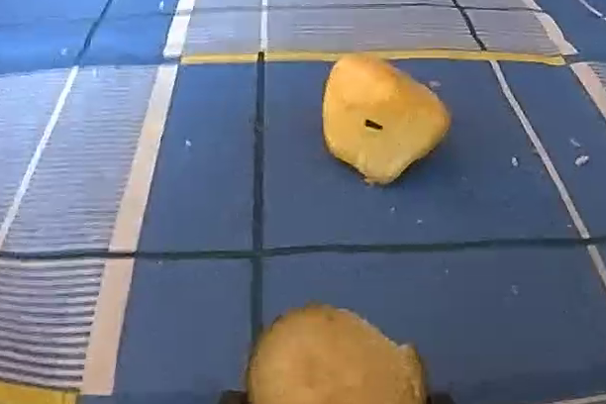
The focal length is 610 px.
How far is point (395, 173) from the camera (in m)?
0.180
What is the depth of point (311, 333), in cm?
11.3
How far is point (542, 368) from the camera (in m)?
0.136
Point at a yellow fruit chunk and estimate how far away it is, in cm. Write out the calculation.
Position in the image: (384, 118)
Endpoints: (327, 80), (424, 155)
Size in the image = √((424 − 327)² + (155 − 80)²) = 123 px
Physical size ≈ 3.7 cm
Depth = focal length × physical size ÷ size in the image = 610 × 3.7 ÷ 123 = 18.3 cm
